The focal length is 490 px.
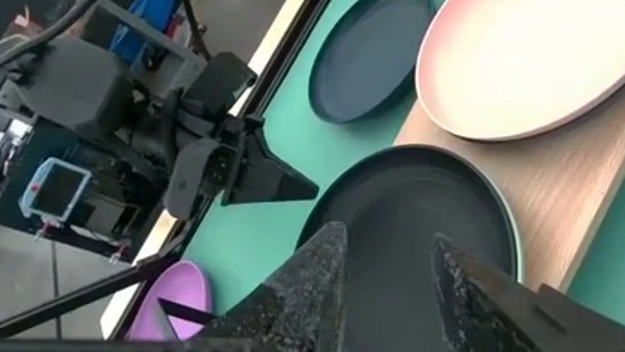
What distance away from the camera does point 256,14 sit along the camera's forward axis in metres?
3.030

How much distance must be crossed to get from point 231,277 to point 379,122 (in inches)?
10.72

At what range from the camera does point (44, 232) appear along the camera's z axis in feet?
8.293

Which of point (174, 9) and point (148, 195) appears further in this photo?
point (174, 9)

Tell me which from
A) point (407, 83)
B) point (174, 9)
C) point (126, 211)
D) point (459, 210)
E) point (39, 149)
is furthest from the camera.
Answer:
point (174, 9)

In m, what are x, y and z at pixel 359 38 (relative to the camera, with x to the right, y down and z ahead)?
(0.061, -0.177, 0.611)

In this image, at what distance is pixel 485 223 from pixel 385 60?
28.8 cm

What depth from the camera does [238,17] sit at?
3254 millimetres

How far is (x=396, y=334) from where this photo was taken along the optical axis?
0.338 meters

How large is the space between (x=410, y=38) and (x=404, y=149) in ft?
0.680

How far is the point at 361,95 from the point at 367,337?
0.974 ft

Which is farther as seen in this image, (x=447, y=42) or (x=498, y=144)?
(x=447, y=42)

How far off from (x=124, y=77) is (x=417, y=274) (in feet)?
0.840

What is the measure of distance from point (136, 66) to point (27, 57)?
321.1 centimetres

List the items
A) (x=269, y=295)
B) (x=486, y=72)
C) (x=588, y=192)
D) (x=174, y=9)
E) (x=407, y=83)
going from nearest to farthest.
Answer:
(x=269, y=295)
(x=588, y=192)
(x=486, y=72)
(x=407, y=83)
(x=174, y=9)

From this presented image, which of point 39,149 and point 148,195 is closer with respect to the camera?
point 39,149

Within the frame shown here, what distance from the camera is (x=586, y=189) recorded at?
30.0 cm

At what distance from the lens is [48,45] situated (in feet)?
1.115

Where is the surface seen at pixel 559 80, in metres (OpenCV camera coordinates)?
(0.185, -0.071, 0.348)

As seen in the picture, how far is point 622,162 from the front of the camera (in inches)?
11.48

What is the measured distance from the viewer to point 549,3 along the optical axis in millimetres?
380

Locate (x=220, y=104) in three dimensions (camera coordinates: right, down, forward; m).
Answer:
(-0.075, -0.059, 0.400)

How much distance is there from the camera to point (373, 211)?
1.314 ft
